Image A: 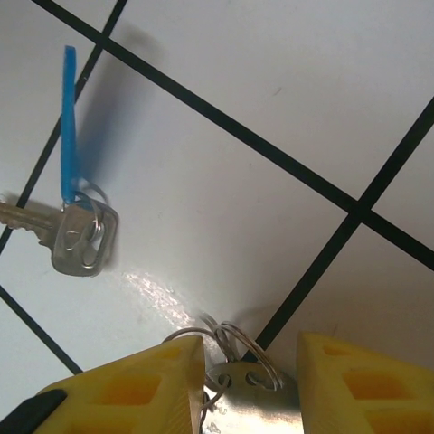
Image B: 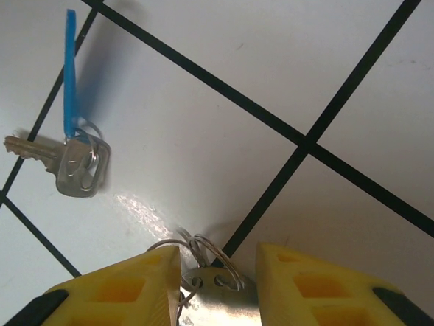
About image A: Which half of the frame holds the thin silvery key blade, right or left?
left
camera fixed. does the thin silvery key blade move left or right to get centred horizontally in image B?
right
